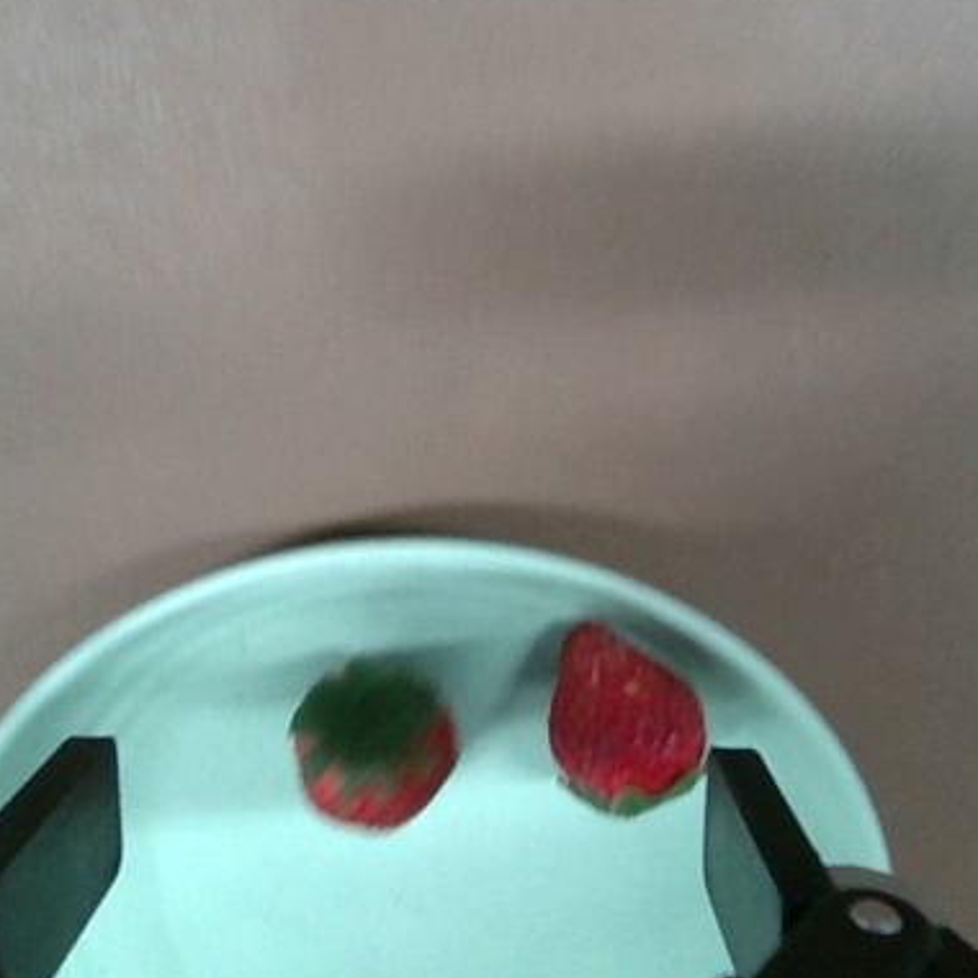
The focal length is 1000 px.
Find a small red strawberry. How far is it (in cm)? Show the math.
Position in the image: (626, 721)
Opposite edges: (575, 792), (661, 664)
Size in the image = √((661 − 575)² + (792 − 664)²) = 154 px
Physical size ≈ 3.0 cm
Distance from the camera = focal length × physical size / size in the image = 1000 × 3.0 / 154 = 19.5 cm
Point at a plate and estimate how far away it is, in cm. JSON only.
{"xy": [516, 909], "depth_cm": 22.4}
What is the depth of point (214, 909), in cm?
22.4
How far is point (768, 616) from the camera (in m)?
0.21
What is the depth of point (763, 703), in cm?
19.7
